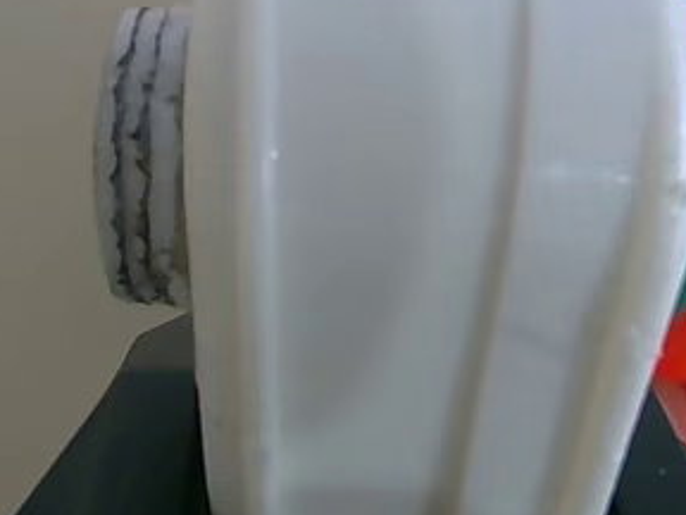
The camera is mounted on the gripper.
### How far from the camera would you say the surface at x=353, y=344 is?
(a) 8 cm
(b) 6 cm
b

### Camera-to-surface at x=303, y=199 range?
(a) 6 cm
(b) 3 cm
a

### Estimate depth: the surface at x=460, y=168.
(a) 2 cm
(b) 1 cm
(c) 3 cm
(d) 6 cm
d

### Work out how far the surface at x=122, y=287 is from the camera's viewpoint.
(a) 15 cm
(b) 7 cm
b

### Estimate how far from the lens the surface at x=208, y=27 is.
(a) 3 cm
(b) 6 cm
b

